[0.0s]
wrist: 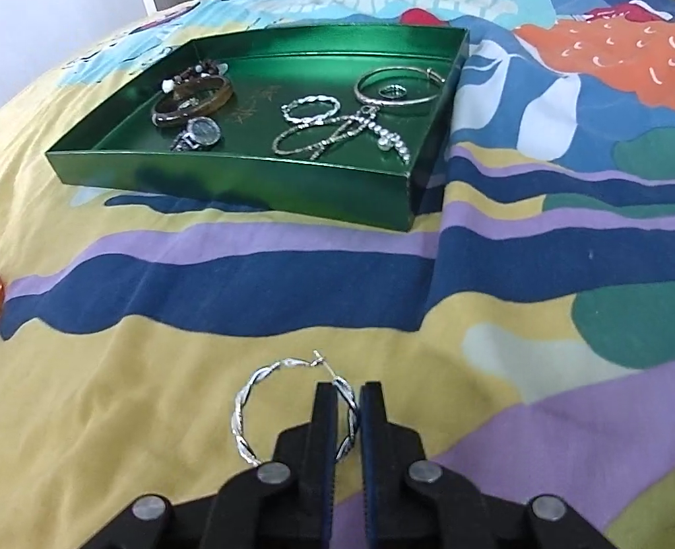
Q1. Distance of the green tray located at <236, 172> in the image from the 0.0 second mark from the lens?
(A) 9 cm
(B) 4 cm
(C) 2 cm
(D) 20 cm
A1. (D)

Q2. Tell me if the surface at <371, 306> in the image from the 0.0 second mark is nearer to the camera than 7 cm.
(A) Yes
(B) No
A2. (B)

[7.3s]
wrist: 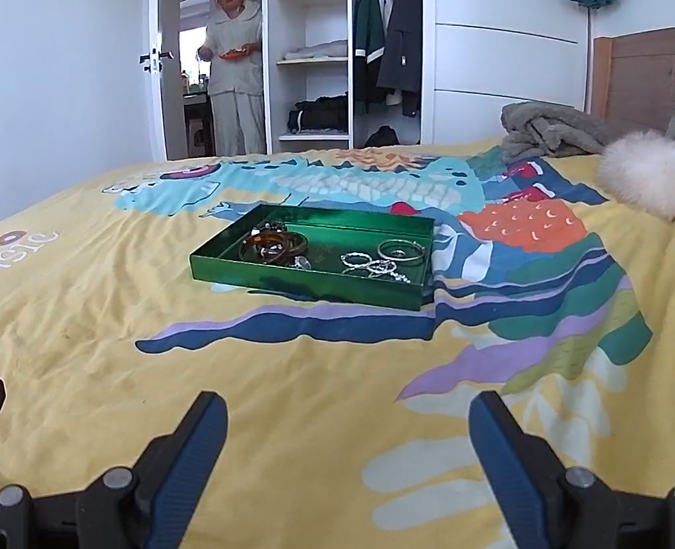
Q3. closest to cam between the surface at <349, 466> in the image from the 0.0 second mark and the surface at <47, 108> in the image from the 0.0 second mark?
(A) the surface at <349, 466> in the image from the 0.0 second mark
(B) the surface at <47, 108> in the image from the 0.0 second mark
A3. (A)

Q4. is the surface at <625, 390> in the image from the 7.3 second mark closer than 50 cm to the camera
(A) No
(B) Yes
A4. (B)

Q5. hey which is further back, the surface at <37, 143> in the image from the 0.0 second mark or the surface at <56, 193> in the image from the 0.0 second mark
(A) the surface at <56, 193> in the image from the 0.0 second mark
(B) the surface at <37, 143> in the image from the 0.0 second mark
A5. (B)

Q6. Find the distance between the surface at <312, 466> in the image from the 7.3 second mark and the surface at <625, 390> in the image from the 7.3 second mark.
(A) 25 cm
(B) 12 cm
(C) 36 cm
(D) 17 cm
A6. (A)

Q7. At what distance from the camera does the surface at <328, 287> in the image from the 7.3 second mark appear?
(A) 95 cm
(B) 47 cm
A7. (B)

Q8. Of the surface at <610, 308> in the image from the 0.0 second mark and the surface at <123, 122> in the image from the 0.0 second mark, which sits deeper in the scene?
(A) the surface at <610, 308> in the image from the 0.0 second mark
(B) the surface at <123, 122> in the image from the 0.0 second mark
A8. (B)

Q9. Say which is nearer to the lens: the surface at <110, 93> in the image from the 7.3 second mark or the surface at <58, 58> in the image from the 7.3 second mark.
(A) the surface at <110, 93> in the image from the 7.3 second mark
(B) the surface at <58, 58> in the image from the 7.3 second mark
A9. (B)

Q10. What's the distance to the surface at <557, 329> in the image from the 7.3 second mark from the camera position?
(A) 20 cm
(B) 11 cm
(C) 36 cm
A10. (C)

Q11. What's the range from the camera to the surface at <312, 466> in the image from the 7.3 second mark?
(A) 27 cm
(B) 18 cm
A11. (A)

